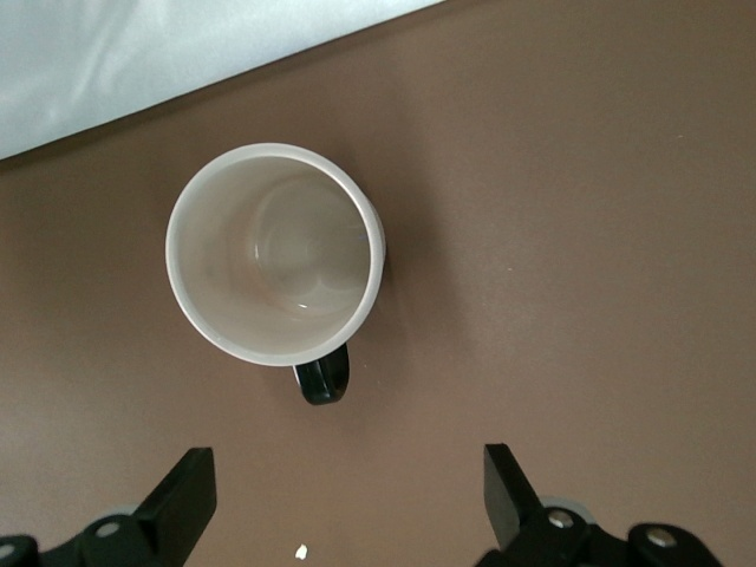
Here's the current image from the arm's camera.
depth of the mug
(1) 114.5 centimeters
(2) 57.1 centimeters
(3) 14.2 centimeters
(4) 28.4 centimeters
(4) 28.4 centimeters
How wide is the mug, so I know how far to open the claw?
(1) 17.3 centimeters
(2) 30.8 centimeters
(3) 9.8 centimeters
(3) 9.8 centimeters
